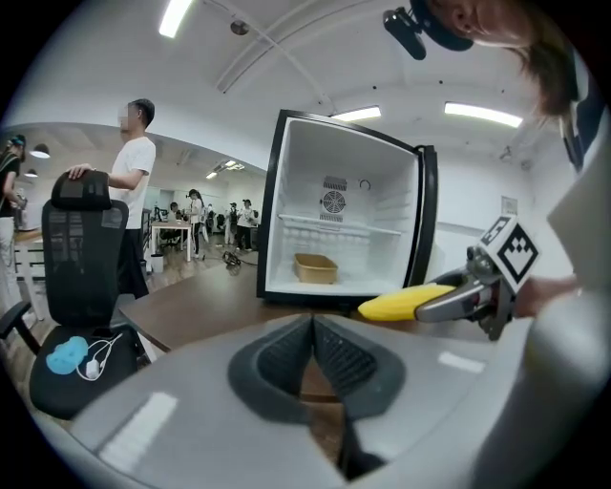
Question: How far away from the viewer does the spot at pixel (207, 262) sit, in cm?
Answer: 261.3 cm

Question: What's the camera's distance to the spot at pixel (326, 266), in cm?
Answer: 48.2 cm

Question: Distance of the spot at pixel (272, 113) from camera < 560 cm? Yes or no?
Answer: yes

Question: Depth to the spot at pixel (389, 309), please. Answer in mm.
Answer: 182 mm

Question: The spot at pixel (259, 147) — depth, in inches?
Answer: 112.0 in

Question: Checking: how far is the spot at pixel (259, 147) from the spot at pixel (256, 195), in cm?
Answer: 154.9 cm

